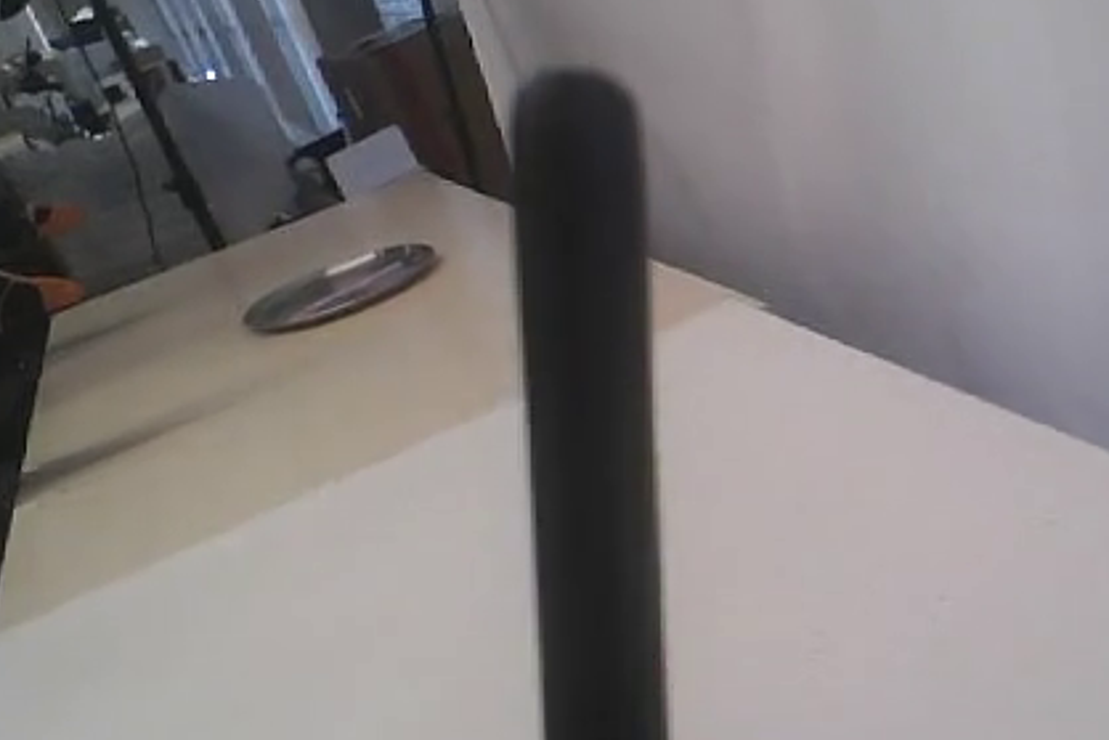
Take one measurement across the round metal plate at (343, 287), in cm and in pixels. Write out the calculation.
Real span ≈ 27.6 cm
Edges: (245, 326), (437, 254)
Span in the image = √((437 - 245)² + (326 - 254)²) = 205 px
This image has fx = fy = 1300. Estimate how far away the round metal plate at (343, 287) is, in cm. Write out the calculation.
Depth = focal length · real span / span in the image = 1300 · 27.6 / 205 = 175.0 cm
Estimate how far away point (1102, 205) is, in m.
0.78
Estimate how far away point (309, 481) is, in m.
1.13
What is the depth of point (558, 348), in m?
0.09
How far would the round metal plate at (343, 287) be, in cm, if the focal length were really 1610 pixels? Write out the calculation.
Depth = focal length · real span / span in the image = 1610 · 27.6 / 205 = 216.8 cm
